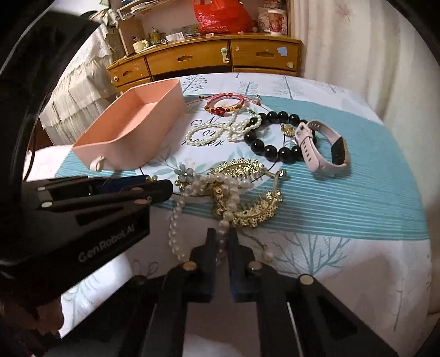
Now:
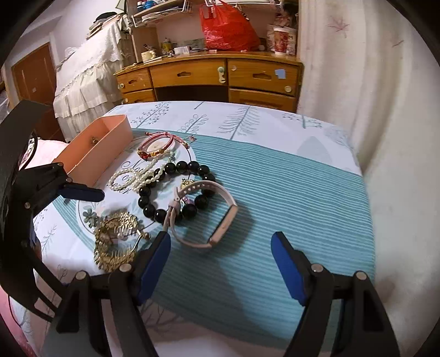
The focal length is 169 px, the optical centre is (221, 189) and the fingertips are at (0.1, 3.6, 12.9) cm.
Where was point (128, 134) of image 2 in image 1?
[181, 98]
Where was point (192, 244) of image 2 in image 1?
[335, 165]
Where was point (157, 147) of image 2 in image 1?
[227, 105]
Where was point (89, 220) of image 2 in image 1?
[185, 178]
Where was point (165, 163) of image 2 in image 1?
[253, 115]
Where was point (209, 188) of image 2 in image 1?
[314, 128]
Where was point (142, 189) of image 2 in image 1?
[249, 135]
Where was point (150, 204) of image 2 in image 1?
[268, 145]
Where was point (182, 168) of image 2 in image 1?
[274, 117]
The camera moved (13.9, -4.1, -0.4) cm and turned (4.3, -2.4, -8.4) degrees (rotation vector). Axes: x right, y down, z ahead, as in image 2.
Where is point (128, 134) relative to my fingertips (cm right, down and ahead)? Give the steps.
Same point in image 1: (181, 98)
Lens distortion: too large to triangulate
Depth ≈ 26.5 cm
Right of the camera ≈ -17.1 cm
Down from the camera ≈ -10.1 cm
Offset = (right, down, depth) − fingertips = (-17.1, -10.1, 26.5) − (0.1, 3.6, 12.9) = (-17.2, -13.7, 13.6) cm
Between the fingers? no
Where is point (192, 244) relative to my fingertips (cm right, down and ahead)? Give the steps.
Same point in image 1: (335, 165)
Lens distortion: too large to triangulate
Depth ≈ 13.1 cm
Right of the camera ≈ -2.3 cm
Down from the camera ≈ 4.5 cm
Offset = (right, down, depth) − fingertips = (-2.3, 4.5, 13.1) − (0.1, 3.6, 12.9) = (-2.4, 0.9, 0.2) cm
Between the fingers? maybe
